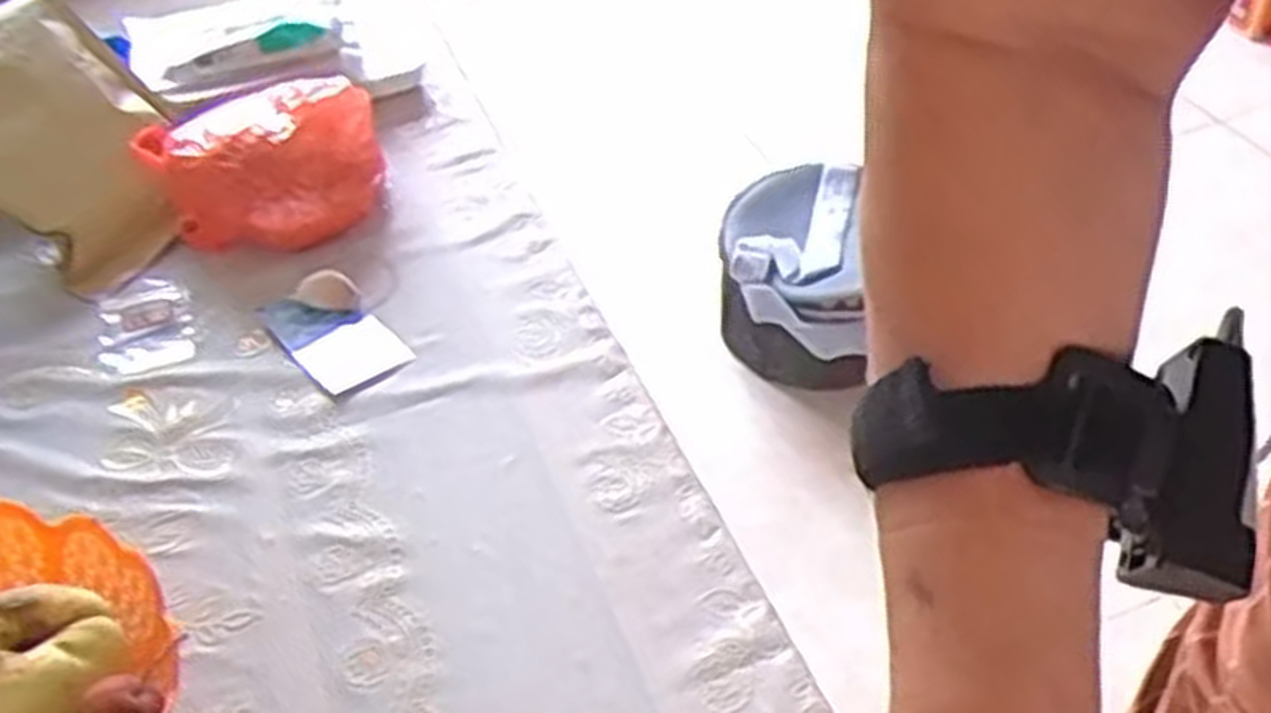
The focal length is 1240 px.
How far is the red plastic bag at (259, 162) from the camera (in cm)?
76.7
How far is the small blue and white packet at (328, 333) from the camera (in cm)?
68.6
